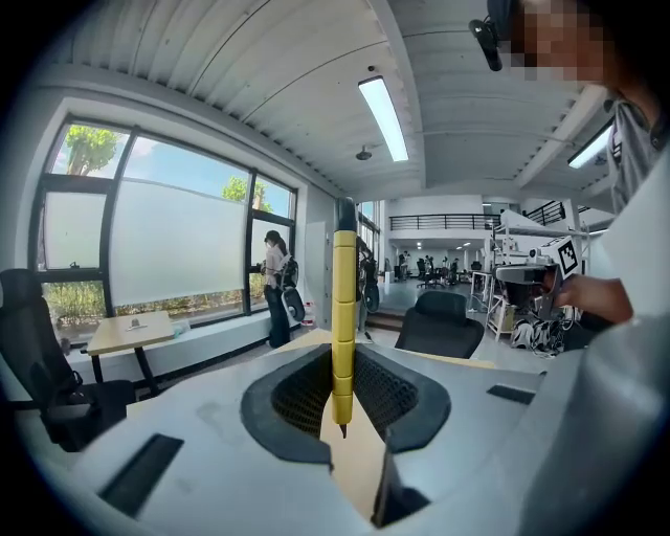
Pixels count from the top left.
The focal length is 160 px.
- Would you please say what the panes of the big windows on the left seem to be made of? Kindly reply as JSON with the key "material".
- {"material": "glass"}
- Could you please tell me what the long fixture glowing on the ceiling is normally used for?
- Lighting the room
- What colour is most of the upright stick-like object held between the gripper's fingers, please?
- Yellow
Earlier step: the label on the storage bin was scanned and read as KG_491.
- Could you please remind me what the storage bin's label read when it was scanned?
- KG_491
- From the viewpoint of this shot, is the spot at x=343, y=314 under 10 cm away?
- yes
